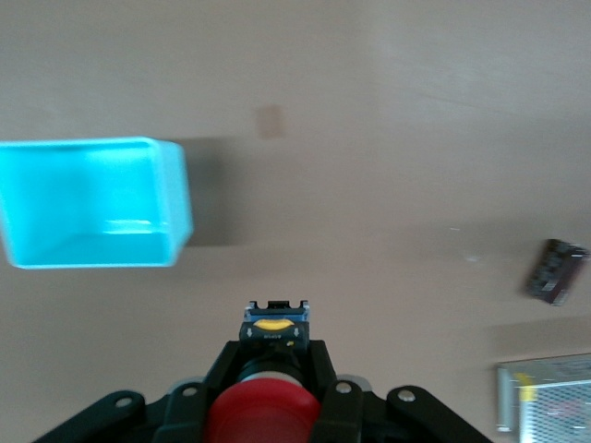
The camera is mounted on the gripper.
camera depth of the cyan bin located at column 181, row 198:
341 mm.
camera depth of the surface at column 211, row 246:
374 mm.
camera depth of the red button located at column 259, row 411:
107 mm.
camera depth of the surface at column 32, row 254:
325 mm.
